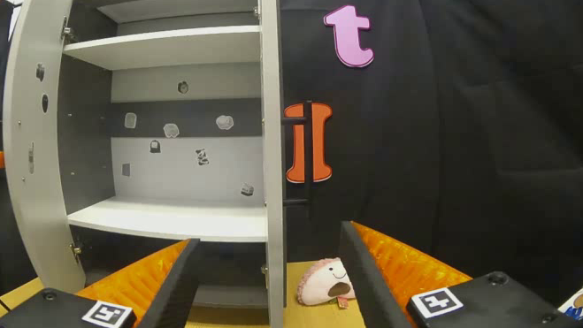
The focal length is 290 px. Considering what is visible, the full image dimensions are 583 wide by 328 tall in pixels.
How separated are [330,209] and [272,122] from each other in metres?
0.68

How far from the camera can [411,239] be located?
91.2cm

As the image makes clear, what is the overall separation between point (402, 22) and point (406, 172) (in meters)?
0.57

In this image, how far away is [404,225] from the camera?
89.9 centimetres

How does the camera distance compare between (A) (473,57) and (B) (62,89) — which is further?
(A) (473,57)

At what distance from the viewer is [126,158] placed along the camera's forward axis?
24.97 inches

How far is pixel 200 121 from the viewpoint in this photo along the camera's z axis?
25.37 inches

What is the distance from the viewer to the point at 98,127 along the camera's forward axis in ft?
1.82

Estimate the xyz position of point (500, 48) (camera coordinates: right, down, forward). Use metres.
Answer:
(0.646, -0.349, 0.617)

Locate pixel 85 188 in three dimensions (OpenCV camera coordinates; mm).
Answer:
(-450, 84, 511)

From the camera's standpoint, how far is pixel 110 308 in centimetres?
7.0

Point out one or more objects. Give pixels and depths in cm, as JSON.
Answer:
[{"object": "double-door shoe cabinet", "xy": [165, 84], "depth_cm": 61.5}]

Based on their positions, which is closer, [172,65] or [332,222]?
[172,65]

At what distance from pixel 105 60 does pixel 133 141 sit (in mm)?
241

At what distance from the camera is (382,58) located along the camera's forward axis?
80.5 centimetres

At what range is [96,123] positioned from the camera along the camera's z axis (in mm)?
544

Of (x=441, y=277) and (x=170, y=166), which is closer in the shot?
(x=441, y=277)

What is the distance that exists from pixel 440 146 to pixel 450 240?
37.4 centimetres
